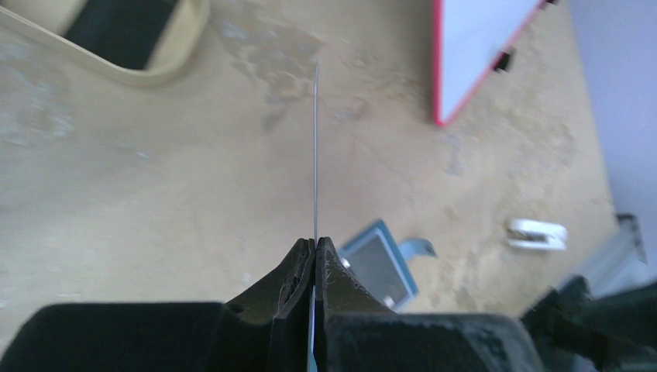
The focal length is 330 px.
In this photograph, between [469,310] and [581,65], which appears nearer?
[469,310]

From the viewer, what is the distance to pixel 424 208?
1.345 ft

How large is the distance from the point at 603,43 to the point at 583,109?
0.109 metres

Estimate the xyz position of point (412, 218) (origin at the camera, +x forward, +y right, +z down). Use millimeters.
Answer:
(401, 95, 36)

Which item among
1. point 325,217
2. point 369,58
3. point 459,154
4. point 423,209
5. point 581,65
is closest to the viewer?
point 325,217

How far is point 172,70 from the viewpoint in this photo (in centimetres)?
28.5

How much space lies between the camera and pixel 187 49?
29.1 centimetres

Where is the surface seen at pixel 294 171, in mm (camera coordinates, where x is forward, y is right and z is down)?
(334, -39, -18)

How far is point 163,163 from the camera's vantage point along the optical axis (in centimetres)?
28.1

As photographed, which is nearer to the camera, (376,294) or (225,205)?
(225,205)

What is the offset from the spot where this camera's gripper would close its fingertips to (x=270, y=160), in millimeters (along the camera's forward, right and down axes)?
(175, -54, -53)

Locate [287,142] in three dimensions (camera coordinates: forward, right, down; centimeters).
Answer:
(33.1, -4.6, -4.6)

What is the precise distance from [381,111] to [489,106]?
185 millimetres

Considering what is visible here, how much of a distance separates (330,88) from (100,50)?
0.204m

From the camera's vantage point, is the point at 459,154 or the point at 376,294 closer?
the point at 376,294

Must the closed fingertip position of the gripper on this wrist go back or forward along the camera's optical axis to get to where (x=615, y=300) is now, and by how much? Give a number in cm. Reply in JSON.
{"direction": "forward", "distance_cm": 3.6}

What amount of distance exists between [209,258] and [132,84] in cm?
16.0

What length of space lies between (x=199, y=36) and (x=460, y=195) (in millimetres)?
351

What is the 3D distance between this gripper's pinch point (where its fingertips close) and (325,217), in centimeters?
20.0

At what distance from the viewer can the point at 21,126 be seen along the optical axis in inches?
9.44

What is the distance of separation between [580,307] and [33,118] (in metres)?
0.386

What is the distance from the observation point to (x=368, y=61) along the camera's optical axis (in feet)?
1.234

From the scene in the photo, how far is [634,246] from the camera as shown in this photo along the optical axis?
63.5 centimetres

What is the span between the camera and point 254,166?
31.6 centimetres

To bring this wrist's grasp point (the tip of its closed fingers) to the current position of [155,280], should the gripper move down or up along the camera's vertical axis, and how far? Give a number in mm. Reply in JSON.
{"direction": "down", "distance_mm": 52}

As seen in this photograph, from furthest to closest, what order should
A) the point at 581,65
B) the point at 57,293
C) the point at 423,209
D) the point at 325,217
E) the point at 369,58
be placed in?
the point at 581,65
the point at 423,209
the point at 369,58
the point at 325,217
the point at 57,293

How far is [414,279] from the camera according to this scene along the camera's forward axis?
0.401 metres
